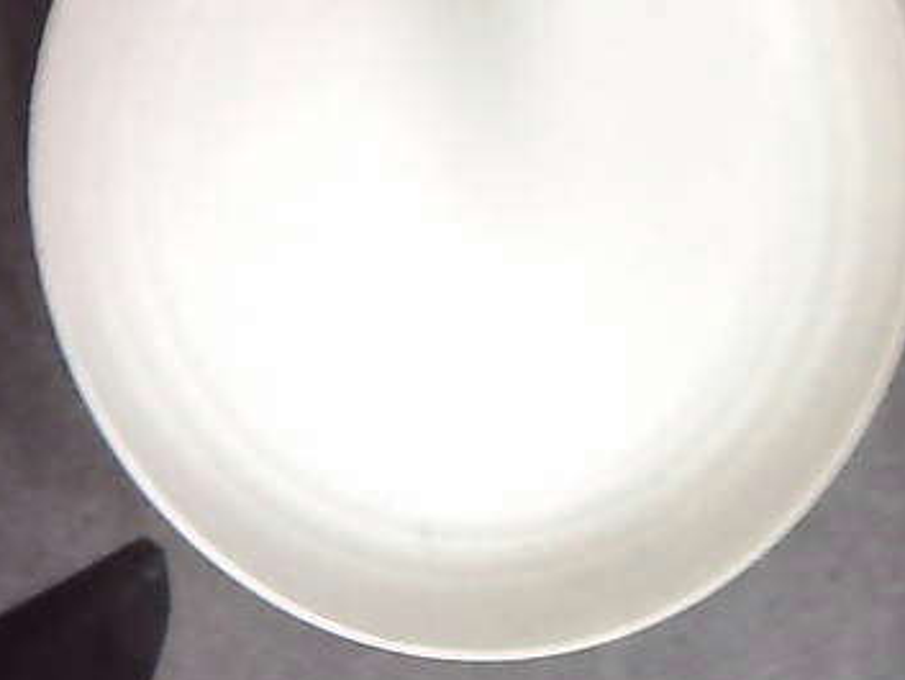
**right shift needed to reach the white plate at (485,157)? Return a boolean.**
False

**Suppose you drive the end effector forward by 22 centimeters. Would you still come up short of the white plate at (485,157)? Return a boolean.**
False

